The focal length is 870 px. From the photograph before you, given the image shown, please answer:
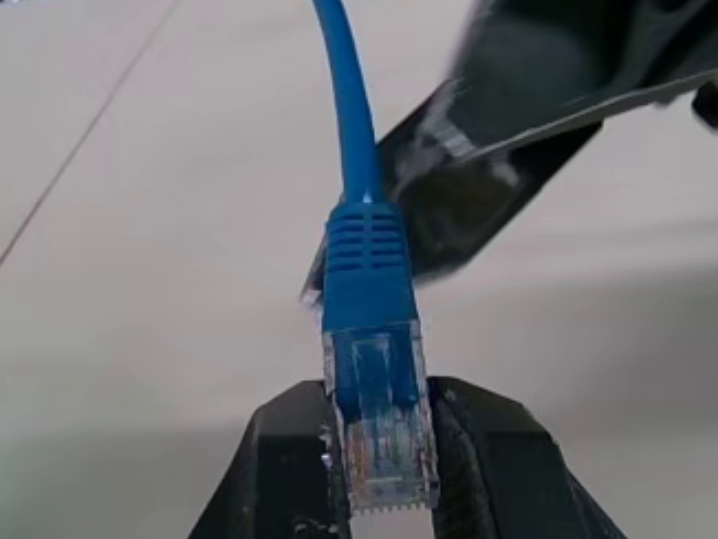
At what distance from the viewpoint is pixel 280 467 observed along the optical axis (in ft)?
0.247

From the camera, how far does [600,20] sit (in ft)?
0.314

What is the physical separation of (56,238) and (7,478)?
0.474 feet

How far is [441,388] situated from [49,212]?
1.041 feet

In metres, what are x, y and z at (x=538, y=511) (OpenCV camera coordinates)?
(0.014, 0.020, 0.070)

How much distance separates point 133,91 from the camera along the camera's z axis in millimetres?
480

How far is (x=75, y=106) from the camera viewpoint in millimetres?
479

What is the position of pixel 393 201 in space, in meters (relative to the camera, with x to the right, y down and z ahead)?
(0.004, -0.008, 0.109)

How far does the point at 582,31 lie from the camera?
0.313 feet

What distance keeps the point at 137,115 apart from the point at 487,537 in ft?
1.353

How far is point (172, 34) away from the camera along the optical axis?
552 millimetres

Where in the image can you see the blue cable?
(351,146)

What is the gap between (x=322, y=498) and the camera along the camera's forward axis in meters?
0.071

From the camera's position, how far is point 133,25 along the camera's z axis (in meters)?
0.589

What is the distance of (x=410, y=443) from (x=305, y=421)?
1.1 cm
